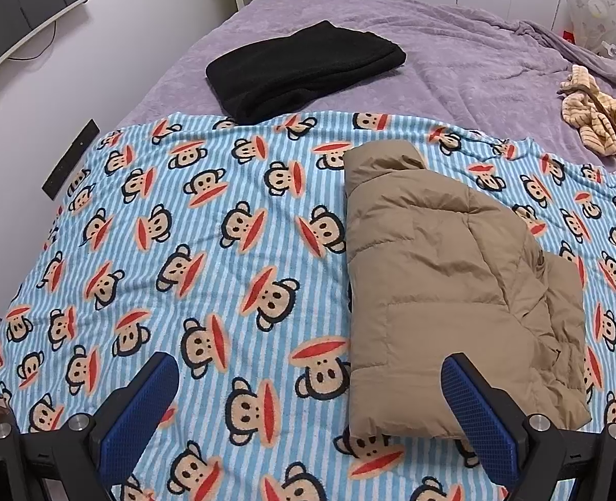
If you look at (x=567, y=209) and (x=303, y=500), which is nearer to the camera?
(x=303, y=500)

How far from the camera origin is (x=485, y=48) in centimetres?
81.0

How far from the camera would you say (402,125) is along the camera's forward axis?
56.4cm

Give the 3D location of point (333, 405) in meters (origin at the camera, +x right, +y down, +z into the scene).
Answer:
(0.029, 0.180, 0.336)

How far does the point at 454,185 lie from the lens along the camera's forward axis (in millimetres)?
349

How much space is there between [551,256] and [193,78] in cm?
89.2

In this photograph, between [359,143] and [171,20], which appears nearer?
[359,143]

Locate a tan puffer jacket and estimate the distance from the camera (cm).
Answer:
(449, 273), 29.4 cm

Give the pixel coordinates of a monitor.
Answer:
(9, 6)

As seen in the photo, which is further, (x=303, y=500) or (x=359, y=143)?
(x=359, y=143)

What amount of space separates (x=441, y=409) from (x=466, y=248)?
0.164 m

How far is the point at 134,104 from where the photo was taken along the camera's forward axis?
1.375m

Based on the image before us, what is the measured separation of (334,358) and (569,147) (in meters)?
0.781

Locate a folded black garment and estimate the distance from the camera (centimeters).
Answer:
(306,67), 62.0 centimeters

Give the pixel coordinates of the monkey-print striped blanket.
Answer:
[204,273]

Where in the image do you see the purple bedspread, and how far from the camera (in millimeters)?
(460, 57), 747 millimeters

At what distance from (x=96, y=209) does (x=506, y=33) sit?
152.6 centimetres

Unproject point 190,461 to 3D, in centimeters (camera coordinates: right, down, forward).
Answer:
(-14.0, 24.7, 29.3)

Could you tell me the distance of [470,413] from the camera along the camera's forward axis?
83mm

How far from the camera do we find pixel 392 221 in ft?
1.113

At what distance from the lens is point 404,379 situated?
251 mm

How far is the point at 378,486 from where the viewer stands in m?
0.270
